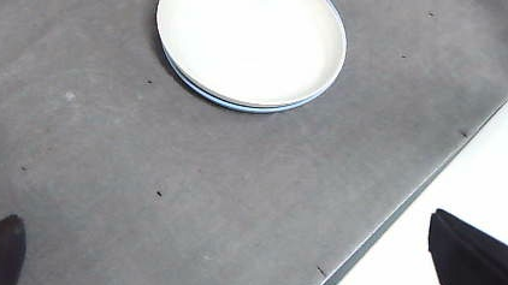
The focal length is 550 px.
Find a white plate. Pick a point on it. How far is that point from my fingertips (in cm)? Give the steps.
Where the fingertips would meet: at (233, 227), depth: about 12.3 cm
White plate: at (259, 45), depth: about 58.4 cm
Ahead = object depth - fingertip depth = 58.4 - 12.3 = 46.1 cm
Right of the fingertips: about 3.1 cm
Down from the fingertips: about -8.5 cm
Total distance = sqrt(ahead^2 + right^2 + down^2) = sqrt(46.1^2 + 3.1^2 + (-8.5)^2) = 47.0 cm
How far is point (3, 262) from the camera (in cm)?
11.2
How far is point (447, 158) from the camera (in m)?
0.55
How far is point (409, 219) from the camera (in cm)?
51.2
